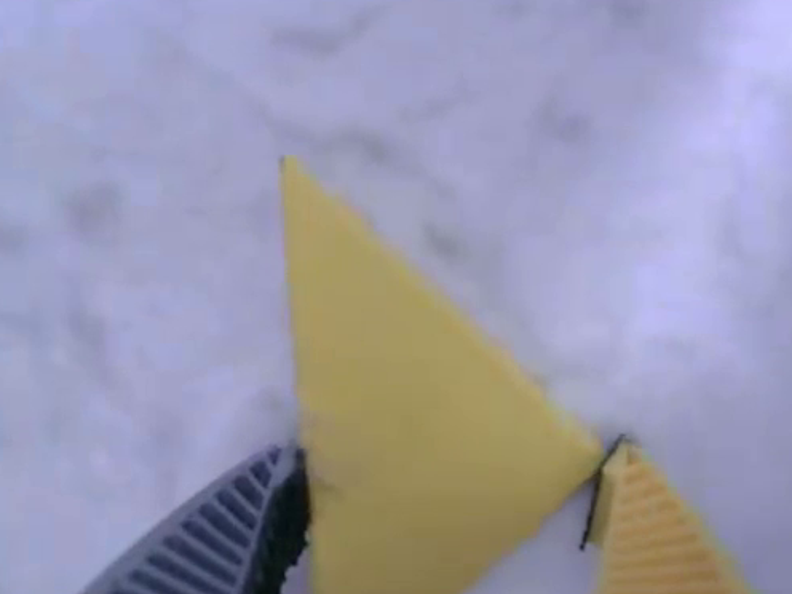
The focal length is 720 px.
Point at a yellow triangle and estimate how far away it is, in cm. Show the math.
Position in the image: (444, 457)
Edges: (300, 434), (561, 413)
Apparent span = √((561 − 300)² + (434 − 413)²) = 262 px
True span ≈ 4.2 cm
Depth = focal length × true span / apparent span = 720 × 4.2 / 262 = 11.5 cm
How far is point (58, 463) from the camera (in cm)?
13.0
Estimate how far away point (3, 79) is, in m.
0.107
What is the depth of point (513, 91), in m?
0.102
